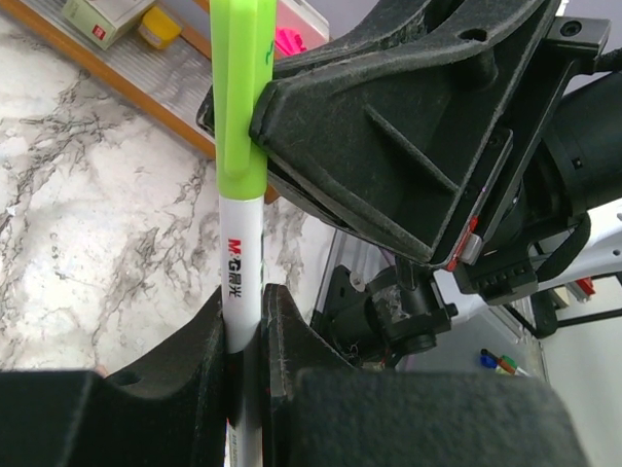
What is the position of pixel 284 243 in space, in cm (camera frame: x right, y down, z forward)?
(-3.4, 1.2, 55.9)

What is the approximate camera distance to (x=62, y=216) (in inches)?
14.46

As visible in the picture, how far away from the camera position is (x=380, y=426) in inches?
1.26

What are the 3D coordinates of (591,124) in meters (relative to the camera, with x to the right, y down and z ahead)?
(0.122, -0.047, 0.205)

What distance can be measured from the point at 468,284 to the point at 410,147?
0.189 metres

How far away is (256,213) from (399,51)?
2.22 inches

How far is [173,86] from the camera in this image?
0.531 m

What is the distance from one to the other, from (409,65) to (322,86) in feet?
0.103

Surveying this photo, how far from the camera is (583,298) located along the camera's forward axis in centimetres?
138.5

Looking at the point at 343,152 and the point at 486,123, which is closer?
the point at 343,152

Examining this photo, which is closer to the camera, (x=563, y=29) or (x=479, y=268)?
(x=563, y=29)

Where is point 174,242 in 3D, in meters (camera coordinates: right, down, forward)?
(-0.139, 0.009, 0.441)

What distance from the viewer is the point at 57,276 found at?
1.121 ft

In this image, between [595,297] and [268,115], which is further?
[595,297]

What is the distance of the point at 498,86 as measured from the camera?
14.3 cm

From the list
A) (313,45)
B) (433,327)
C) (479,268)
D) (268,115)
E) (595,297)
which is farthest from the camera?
(595,297)

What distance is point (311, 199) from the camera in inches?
4.96

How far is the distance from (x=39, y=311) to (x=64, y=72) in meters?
0.258

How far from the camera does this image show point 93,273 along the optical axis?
0.364 m

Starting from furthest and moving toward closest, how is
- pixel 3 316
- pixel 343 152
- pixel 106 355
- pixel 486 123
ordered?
pixel 106 355 → pixel 3 316 → pixel 486 123 → pixel 343 152

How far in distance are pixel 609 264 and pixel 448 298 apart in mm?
136

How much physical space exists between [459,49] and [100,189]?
0.372 meters

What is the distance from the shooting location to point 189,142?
0.503 metres
